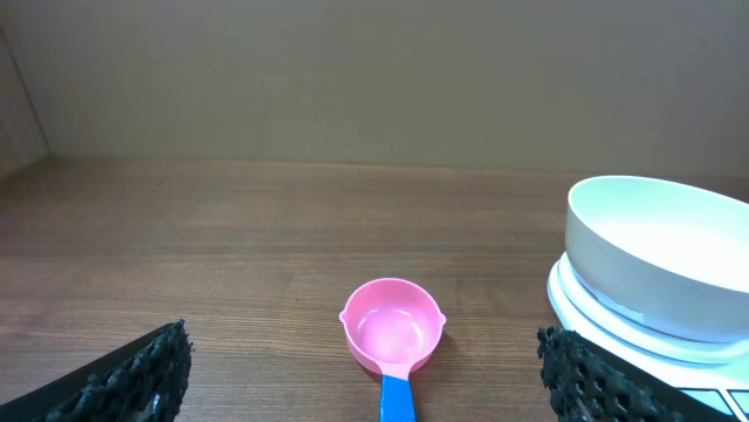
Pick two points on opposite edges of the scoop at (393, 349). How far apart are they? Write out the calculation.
Real span: about 6.6 cm
Edge pixels: (361, 364), (442, 329)
Span in the image = sqrt((442 - 361)^2 + (364 - 329)^2) = 88 px
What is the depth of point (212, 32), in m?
0.530
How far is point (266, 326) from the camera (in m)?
0.319
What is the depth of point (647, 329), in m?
0.270
